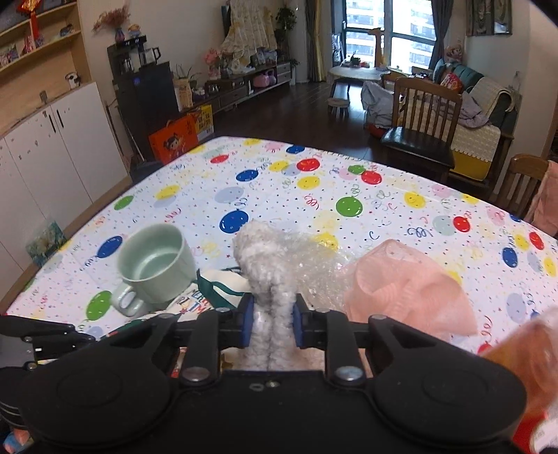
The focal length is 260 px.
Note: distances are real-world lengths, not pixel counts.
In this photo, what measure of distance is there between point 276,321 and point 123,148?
8.362 ft

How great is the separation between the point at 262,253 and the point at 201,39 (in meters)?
3.292

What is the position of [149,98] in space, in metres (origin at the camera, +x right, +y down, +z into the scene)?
(-1.069, -1.188, 1.810)

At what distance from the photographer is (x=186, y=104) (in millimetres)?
2213

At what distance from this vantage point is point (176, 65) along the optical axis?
7.261 ft

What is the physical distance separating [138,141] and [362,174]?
2.219 m

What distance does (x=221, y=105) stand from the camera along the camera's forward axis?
2619mm

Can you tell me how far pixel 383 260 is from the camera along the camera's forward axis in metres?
0.207

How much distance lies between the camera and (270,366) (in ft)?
0.387

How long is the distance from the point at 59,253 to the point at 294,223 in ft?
1.485

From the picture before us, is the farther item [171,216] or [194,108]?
[194,108]

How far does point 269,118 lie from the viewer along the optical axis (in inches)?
108.34

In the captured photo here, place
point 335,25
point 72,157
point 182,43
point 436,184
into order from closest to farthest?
point 436,184 < point 72,157 < point 182,43 < point 335,25

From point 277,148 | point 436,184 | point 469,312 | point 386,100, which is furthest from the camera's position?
point 386,100

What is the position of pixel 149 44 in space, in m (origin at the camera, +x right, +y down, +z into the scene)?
(-1.216, -1.880, 1.803)

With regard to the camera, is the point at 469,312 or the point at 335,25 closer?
the point at 469,312

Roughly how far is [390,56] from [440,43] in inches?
37.58

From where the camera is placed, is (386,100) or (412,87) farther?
(386,100)

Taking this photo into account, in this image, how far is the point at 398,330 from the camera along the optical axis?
7.7 centimetres

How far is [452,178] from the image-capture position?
147.7 centimetres

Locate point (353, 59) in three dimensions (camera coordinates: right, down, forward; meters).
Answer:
(1.153, -2.582, 3.012)

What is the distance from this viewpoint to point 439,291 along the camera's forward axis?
0.592 ft

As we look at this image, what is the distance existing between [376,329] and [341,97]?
138.43 inches
